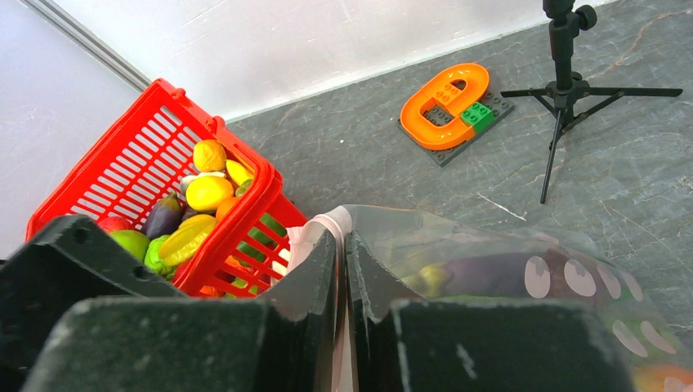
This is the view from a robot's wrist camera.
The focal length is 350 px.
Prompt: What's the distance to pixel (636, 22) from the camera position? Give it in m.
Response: 0.457 metres

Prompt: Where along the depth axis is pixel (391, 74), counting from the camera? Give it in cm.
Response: 66.5 centimetres

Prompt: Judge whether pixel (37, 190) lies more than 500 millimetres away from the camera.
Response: yes

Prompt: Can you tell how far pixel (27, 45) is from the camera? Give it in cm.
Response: 69.8 centimetres

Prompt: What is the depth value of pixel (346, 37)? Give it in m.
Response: 0.659 metres

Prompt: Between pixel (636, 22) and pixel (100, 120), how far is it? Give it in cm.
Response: 99.6 centimetres

